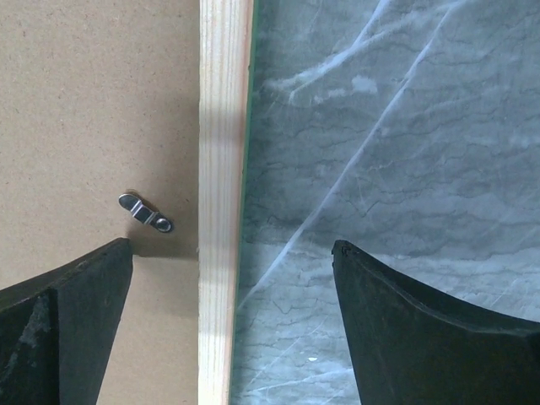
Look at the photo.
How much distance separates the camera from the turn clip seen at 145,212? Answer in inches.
5.9 inches
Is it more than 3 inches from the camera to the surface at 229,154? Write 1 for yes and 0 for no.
1
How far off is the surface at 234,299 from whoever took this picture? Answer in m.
0.165 meters
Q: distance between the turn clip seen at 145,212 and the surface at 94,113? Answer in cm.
4.3 centimeters
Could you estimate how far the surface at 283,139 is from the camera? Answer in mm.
137 millimeters
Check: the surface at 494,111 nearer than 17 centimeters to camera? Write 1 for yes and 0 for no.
1
